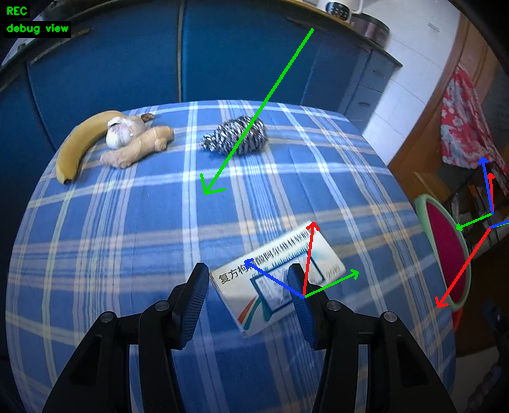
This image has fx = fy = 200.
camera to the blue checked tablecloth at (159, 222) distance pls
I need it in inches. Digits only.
6.1
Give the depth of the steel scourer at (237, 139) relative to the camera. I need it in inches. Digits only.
7.5
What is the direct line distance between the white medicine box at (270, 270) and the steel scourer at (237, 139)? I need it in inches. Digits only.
5.2
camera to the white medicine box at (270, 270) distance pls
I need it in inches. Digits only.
5.1
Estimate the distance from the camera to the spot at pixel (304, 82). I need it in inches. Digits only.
23.0
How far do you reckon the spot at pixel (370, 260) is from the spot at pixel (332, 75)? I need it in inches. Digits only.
31.6
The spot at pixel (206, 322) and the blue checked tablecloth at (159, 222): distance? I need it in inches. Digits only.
3.6
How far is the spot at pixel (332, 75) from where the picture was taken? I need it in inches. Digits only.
23.8
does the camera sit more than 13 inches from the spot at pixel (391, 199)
no
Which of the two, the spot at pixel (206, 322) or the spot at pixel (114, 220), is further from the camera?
spot at pixel (114, 220)
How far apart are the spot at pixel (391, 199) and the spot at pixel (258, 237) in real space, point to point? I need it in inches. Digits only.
7.9
